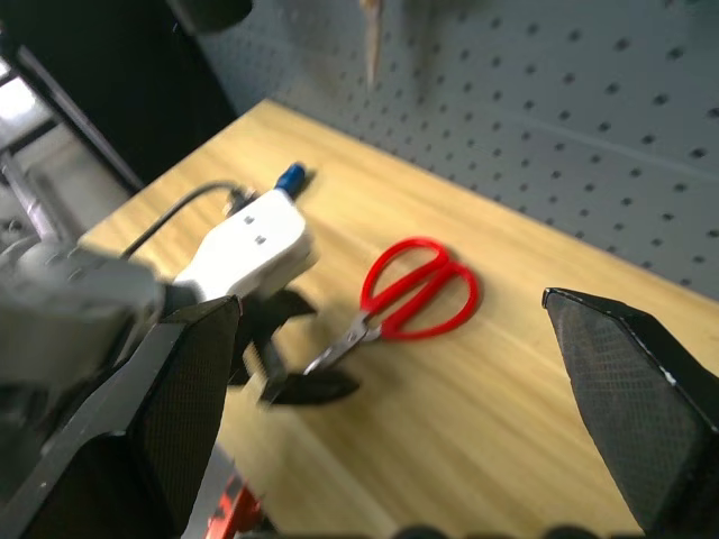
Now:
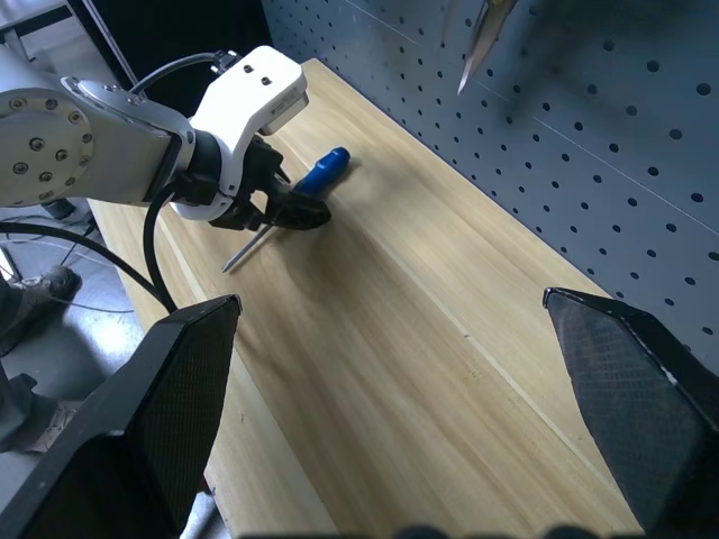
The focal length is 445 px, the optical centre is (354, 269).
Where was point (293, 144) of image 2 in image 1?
[258, 172]
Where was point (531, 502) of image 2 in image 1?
[505, 406]
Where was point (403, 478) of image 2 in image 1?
[393, 414]
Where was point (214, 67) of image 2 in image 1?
moved
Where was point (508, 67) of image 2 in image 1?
[404, 57]
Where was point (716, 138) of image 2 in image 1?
[554, 63]
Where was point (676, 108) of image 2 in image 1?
[521, 49]
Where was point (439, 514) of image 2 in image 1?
[428, 435]
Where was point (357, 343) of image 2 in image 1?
[337, 315]
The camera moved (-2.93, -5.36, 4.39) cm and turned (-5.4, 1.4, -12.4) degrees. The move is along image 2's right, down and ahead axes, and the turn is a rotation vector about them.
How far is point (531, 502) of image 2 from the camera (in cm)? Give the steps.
Match in image 1: (505, 406)
Lens distortion: small
With the camera's turn undone = (505, 406) rotated by (5.4, -1.4, 12.4) degrees = (462, 388)
Disparity in y = 388 − 502 = -114 px
Pixels from centre = 388 − 269 = 119 px
Depth = (focal length × move down − pixels from centre × move ahead) ÷ disparity = (445 × (-5.36) − 119 × 4.39) ÷ (-114) = (-2385.2 − 522.41) ÷ (-114) = -2907.61 ÷ (-114) = 25.5 cm
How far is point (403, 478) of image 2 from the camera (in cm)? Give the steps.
Match in image 1: (393, 414)
Lens distortion: small
With the camera's turn undone = (393, 414) rotated by (5.4, -1.4, 12.4) degrees = (355, 373)
Disparity in y = 373 − 478 = -105 px
Pixels from centre = 373 − 269 = 104 px
Depth = (focal length × move down − pixels from centre × move ahead) ÷ disparity = (445 × (-5.36) − 104 × 4.39) ÷ (-105) = (-2385.2 − 456.56) ÷ (-105) = -2841.76 ÷ (-105) = 27.1 cm
